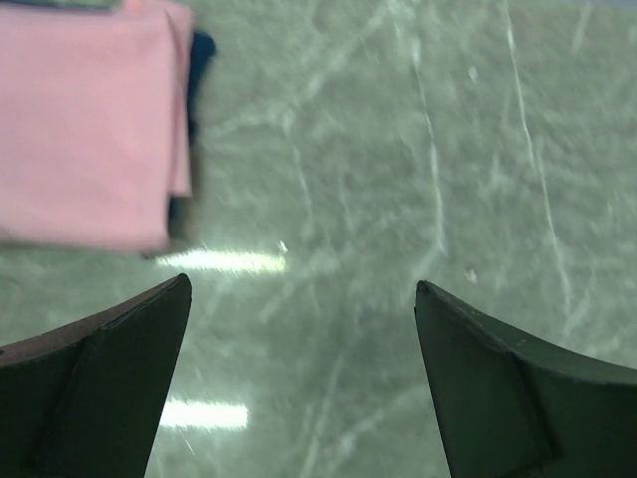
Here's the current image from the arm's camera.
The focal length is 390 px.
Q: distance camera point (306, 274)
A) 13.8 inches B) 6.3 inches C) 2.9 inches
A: A
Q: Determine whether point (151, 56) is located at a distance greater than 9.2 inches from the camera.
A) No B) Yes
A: B
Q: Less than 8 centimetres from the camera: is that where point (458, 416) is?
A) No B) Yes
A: A
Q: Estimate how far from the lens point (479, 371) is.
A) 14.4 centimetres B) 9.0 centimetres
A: B
